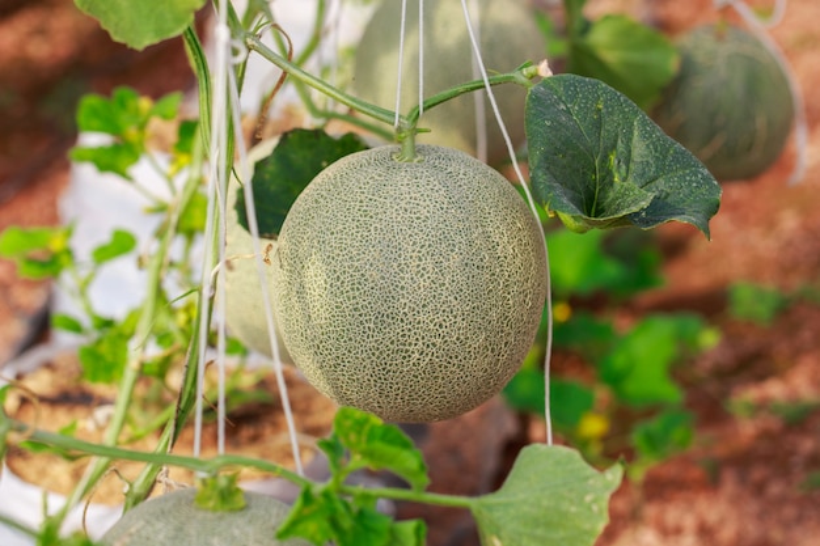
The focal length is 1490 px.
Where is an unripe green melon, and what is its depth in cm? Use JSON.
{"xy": [409, 282], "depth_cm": 78.2}
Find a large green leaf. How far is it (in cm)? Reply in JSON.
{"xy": [611, 161], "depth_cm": 81.5}
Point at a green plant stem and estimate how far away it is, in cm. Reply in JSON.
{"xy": [225, 462], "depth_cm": 72.2}
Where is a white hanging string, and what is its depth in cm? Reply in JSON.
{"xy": [262, 280], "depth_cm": 74.3}
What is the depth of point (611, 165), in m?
0.815
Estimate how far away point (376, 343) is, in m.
0.790
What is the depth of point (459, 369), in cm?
80.1
